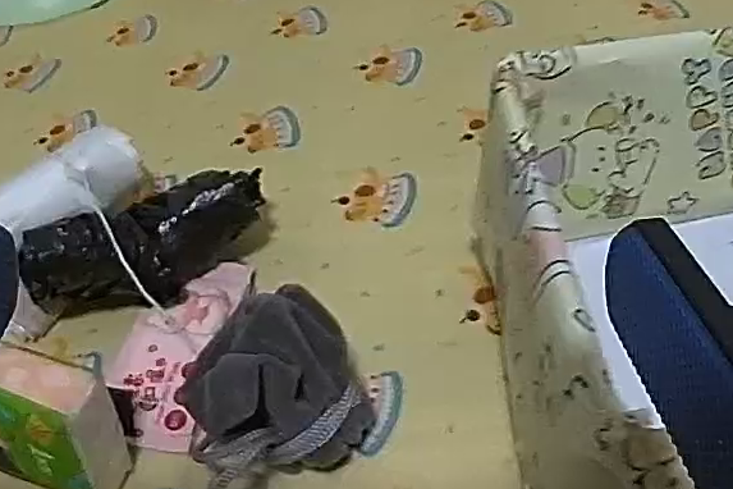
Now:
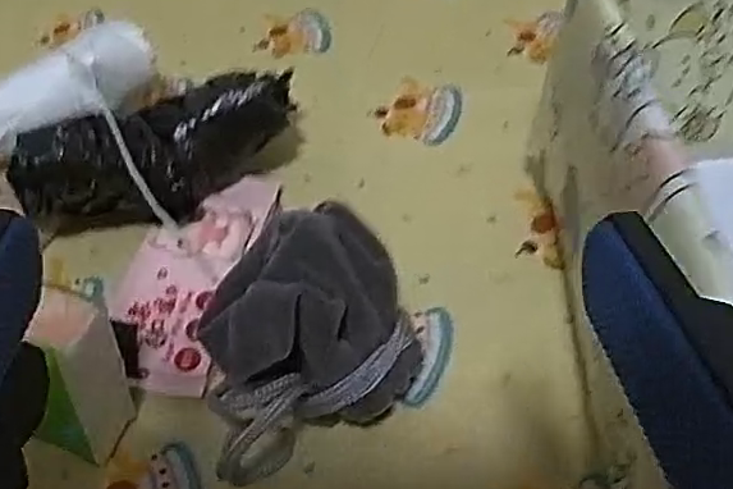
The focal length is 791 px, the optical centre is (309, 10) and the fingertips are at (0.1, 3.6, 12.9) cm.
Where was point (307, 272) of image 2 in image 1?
[268, 345]
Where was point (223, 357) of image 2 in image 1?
[201, 416]
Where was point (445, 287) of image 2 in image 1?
[398, 353]
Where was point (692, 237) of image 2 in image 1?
[565, 313]
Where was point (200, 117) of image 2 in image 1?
[180, 213]
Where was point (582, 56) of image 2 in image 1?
[497, 156]
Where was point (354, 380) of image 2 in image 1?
[312, 433]
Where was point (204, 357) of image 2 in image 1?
[188, 418]
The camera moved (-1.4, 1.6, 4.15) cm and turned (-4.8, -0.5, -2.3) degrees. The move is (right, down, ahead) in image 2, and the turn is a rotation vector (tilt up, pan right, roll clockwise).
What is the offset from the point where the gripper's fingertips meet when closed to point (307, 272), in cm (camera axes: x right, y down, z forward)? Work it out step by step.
In image 1: (268, 345)
Lens distortion: too large to triangulate
Depth by eye ≈ 19.6 cm
Right of the camera ≈ 0.0 cm
Down from the camera ≈ 6.7 cm
From the fingertips = (right, down, depth) − fingertips = (0.0, 6.7, 19.6) − (0.1, 3.6, 12.9) = (-0.1, 3.1, 6.7) cm
Between the fingers? no
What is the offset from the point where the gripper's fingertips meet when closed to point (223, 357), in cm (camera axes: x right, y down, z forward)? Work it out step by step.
In image 1: (201, 416)
Lens distortion: too large to triangulate
Depth by eye ≈ 18.7 cm
Right of the camera ≈ -2.2 cm
Down from the camera ≈ 8.8 cm
From the fingertips = (right, down, depth) − fingertips = (-2.2, 8.8, 18.7) − (0.1, 3.6, 12.9) = (-2.3, 5.2, 5.8) cm
Between the fingers? no
